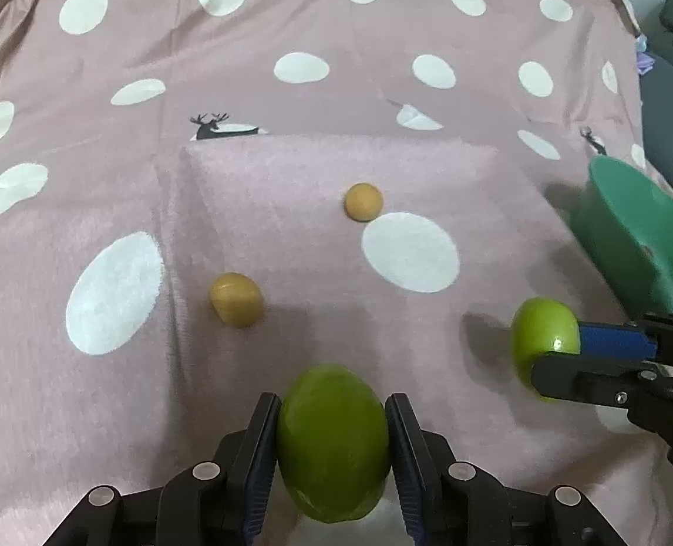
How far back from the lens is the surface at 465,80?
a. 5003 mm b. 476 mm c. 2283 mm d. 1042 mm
b
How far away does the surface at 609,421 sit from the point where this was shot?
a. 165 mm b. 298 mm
a
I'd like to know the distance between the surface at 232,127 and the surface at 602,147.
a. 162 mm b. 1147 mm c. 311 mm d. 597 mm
d
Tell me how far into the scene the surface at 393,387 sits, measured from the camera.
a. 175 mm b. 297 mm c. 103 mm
a
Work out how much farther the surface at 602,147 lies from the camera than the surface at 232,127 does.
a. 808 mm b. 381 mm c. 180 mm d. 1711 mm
c
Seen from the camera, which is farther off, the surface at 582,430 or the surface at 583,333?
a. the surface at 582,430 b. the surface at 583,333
a
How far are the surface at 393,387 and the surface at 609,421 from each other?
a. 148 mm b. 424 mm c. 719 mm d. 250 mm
a
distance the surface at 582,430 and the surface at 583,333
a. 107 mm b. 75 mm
b
